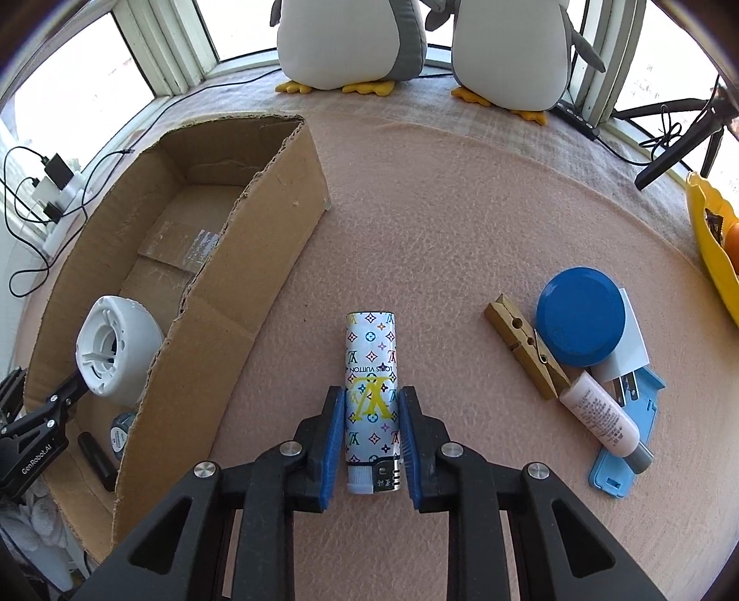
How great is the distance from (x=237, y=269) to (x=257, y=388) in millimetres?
64

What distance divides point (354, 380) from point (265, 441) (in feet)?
0.196

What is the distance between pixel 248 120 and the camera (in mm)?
126

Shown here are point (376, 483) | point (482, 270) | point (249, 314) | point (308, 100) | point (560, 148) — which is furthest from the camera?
point (308, 100)

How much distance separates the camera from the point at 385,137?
196 millimetres

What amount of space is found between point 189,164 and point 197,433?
0.692ft

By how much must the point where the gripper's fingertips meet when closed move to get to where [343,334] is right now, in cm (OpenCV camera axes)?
(-1.5, -3.0, 1.4)

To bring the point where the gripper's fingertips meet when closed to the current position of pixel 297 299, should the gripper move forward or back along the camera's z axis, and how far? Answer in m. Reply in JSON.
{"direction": "forward", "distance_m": 0.022}

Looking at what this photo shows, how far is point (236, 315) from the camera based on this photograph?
0.381 feet

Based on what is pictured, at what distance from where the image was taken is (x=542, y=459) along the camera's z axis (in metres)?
0.111

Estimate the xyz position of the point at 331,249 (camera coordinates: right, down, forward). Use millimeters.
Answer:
(-22, -42, 161)

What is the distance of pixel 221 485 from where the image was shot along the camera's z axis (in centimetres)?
6.2

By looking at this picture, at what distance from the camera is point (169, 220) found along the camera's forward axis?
18.3 cm

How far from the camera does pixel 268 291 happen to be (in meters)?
0.137

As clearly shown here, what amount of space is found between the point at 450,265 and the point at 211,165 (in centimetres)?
19.4

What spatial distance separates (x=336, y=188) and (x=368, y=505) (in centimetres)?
18.9

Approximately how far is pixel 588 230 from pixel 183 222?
0.994 ft

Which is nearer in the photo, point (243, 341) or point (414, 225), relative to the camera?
point (243, 341)

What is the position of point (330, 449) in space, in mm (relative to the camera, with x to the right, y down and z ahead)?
(-12, 38, 79)

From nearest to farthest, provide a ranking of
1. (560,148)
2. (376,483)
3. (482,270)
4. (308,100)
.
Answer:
(376,483)
(482,270)
(560,148)
(308,100)

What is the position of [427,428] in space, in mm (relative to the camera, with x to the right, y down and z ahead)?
(18, 35, 88)

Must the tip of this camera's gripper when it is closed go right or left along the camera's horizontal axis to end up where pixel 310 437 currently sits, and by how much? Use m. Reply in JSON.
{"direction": "left", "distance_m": 0.021}

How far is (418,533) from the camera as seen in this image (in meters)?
0.106

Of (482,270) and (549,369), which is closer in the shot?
(549,369)

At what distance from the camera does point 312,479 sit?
0.068 m

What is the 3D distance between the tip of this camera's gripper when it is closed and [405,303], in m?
0.051
